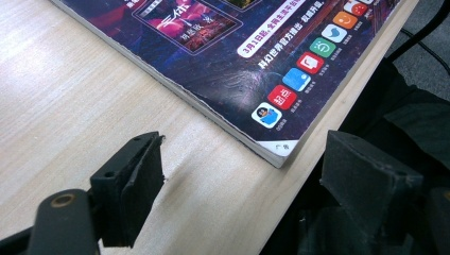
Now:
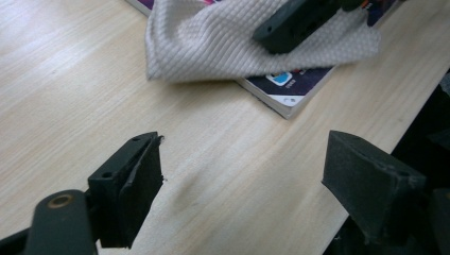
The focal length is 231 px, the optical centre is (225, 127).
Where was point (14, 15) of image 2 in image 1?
out of view
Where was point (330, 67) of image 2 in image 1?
moved
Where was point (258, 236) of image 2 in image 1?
[202, 230]
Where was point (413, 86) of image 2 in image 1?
[356, 68]
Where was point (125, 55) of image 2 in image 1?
[61, 50]
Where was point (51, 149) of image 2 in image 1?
out of view
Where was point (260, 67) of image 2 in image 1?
moved
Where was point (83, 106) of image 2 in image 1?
[12, 108]
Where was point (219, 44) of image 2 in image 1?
moved
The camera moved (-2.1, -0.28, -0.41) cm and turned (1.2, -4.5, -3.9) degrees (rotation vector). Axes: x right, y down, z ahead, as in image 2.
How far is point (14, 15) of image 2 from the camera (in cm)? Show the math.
Same point in image 1: out of view, so can't triangulate
Estimated depth ~ 18.8 cm
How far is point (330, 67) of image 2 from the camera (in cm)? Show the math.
Same point in image 1: it moved, so can't triangulate
Estimated depth ~ 14.0 cm
